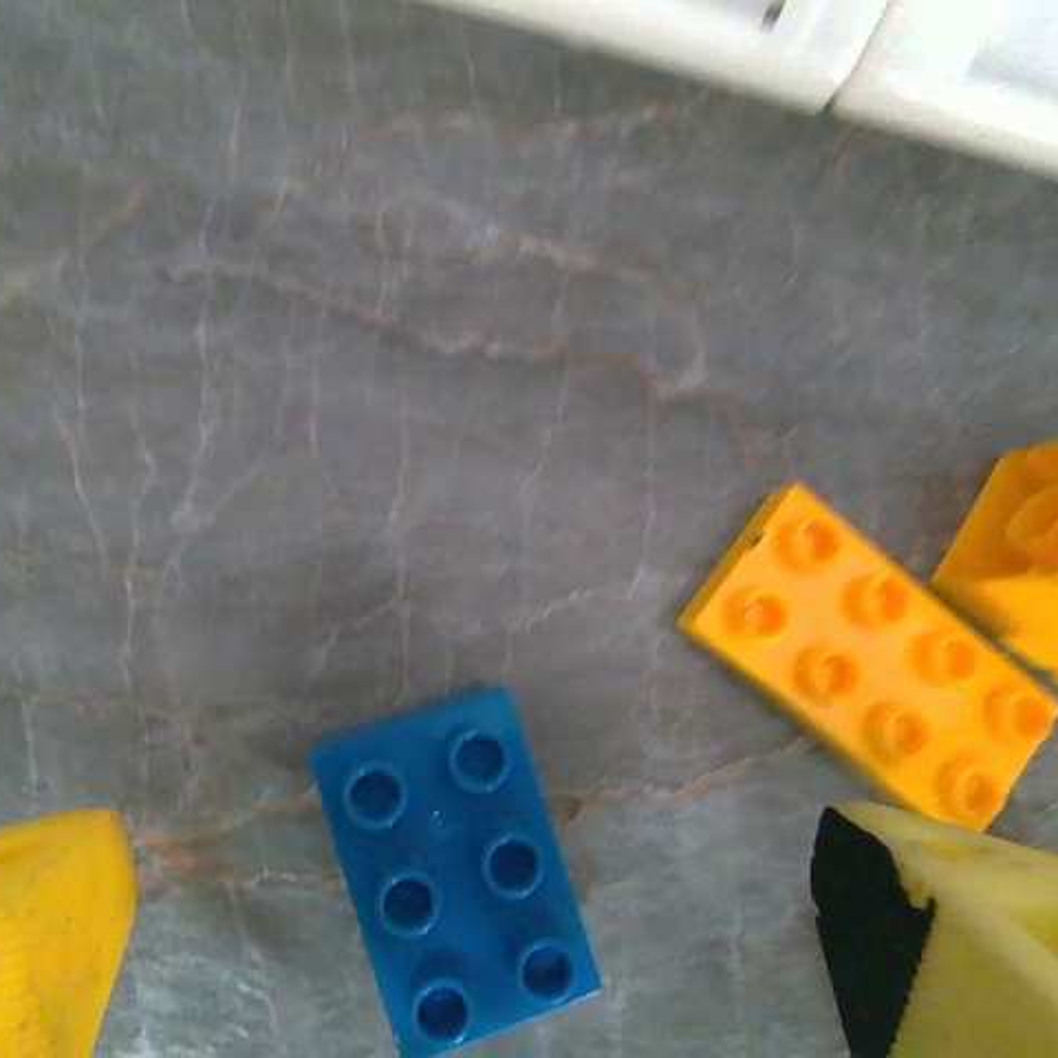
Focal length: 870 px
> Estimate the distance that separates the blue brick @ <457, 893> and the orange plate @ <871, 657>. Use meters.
0.082
